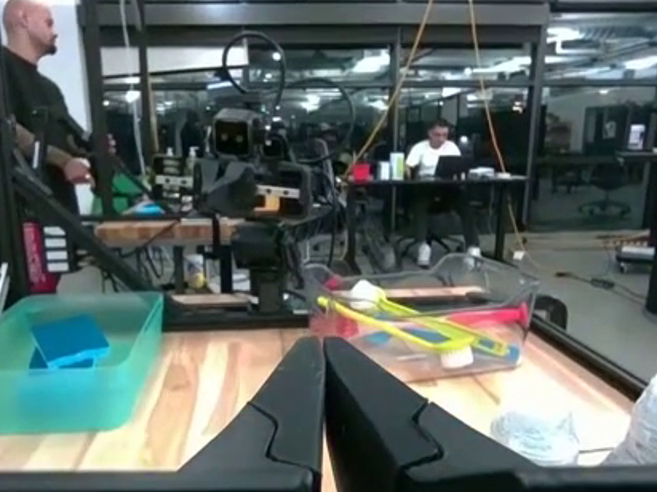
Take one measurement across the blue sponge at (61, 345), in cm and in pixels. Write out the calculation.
Real size ≈ 6.8 cm
Opposite edges: (37, 351), (104, 336)
Apparent size = √((104 - 37)² + (351 - 336)²) = 69 px
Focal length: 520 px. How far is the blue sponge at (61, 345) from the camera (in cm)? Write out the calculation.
Depth = focal length · real size / apparent size = 520 · 6.8 / 69 = 51.2 cm
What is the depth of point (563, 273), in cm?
405.8
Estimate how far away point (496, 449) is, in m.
0.062
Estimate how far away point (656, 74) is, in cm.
453.5
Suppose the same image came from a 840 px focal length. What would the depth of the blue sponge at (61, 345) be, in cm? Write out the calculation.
Depth = focal length · real size / apparent size = 840 · 6.8 / 69 = 82.8 cm
